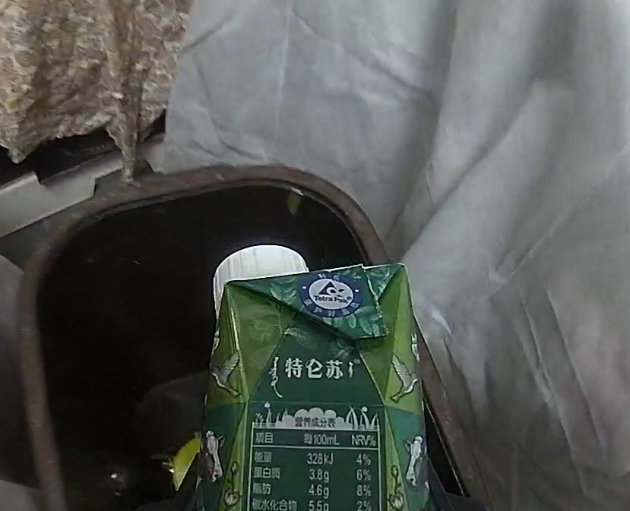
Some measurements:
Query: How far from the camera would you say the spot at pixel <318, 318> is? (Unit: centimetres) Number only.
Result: 10.0
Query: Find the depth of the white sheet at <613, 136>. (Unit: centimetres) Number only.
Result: 18.2
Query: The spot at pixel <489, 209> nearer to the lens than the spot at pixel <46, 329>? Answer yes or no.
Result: no
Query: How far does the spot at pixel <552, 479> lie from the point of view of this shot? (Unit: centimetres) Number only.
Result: 26.6
